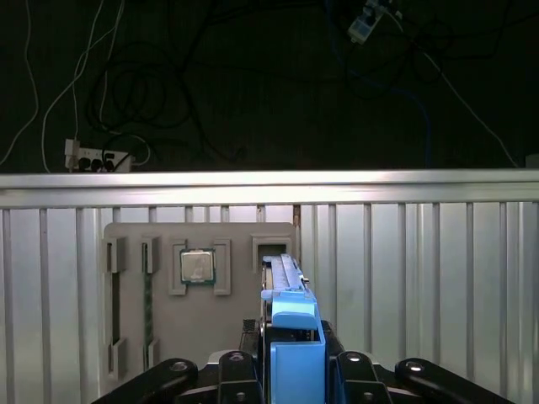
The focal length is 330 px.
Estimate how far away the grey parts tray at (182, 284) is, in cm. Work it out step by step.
Real span ≈ 15.4 cm
Edges: (197, 223), (197, 364)
Span in the image = 364 − 223 = 141 px
Depth = focal length × real span ÷ span in the image = 330 × 15.4 ÷ 141 = 36.0 cm
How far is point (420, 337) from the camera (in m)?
0.38
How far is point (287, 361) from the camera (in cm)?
12.1
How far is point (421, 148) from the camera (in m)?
1.24
